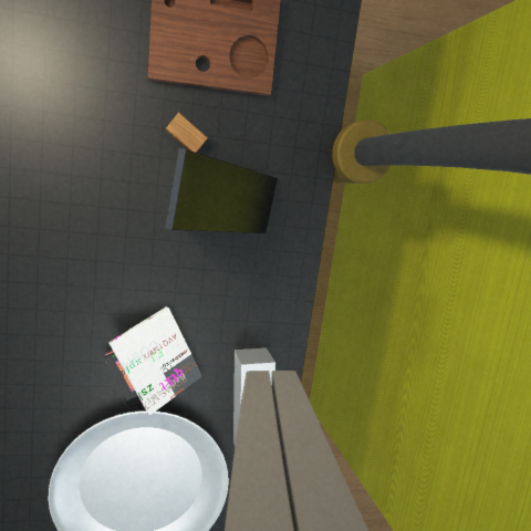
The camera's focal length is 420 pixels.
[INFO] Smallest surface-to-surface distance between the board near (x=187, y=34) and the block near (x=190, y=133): 3.8 centimetres
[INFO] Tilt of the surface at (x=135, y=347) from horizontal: 24 degrees
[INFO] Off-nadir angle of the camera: 19 degrees
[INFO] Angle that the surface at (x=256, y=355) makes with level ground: 90 degrees
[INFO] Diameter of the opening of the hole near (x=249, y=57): 5.3 centimetres
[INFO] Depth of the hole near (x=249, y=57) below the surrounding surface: 0.9 centimetres
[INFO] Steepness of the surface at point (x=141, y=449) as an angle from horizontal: 0 degrees
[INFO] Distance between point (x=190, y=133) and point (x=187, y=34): 12.2 centimetres
